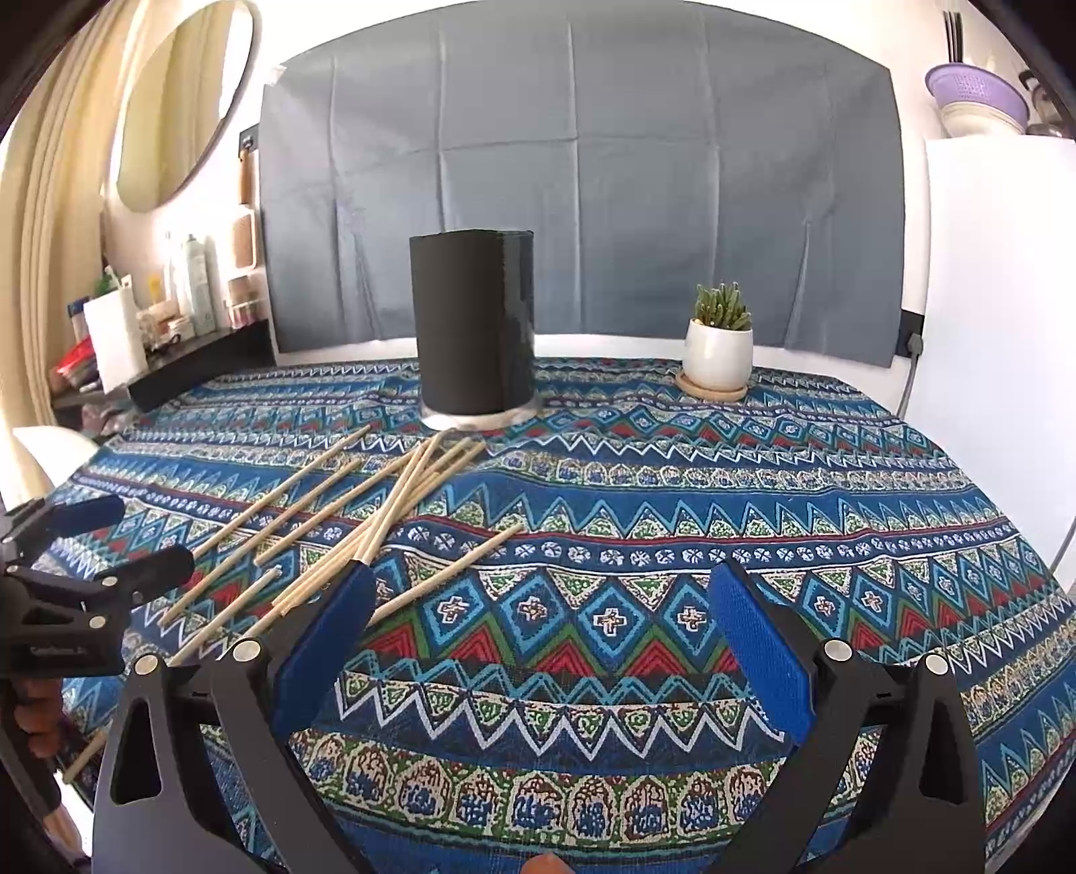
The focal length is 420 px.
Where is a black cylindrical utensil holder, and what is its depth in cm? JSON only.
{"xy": [472, 280], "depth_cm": 29.3}
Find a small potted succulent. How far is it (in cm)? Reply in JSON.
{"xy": [719, 347], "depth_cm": 37.8}
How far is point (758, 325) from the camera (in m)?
0.565
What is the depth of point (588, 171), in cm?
49.3
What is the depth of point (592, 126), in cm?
45.8
